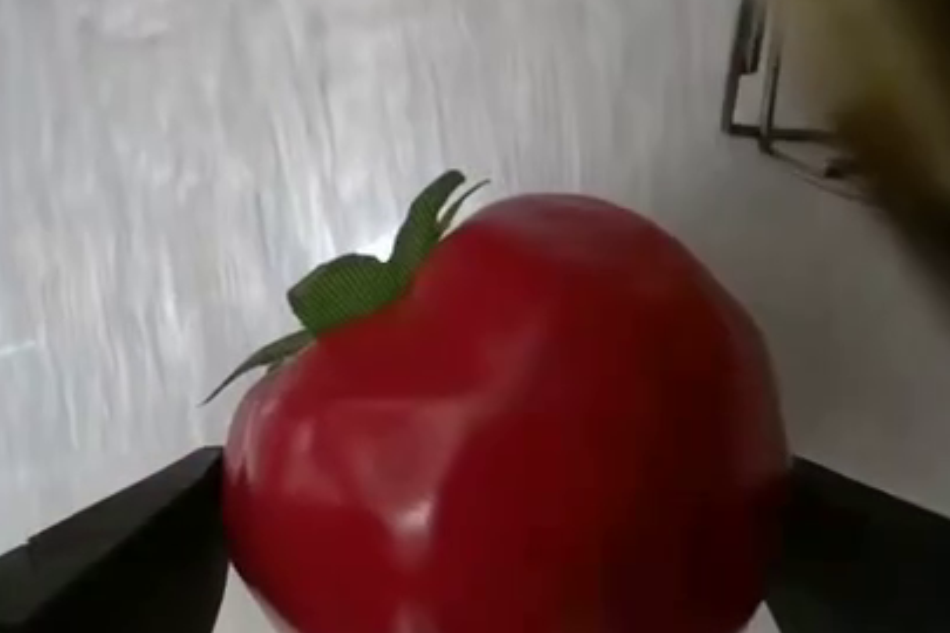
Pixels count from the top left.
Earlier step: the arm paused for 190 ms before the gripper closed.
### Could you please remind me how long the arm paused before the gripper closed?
190 ms

### How big is the gap between the gripper tips and the glossy red toy tomato at (510, 470)? Tell me briefly.
Looks like 3.7 centimeters.

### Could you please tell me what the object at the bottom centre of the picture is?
It is a glossy red tomato, possibly a toy one, with green leaves on top.

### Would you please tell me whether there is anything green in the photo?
Yes, there is.

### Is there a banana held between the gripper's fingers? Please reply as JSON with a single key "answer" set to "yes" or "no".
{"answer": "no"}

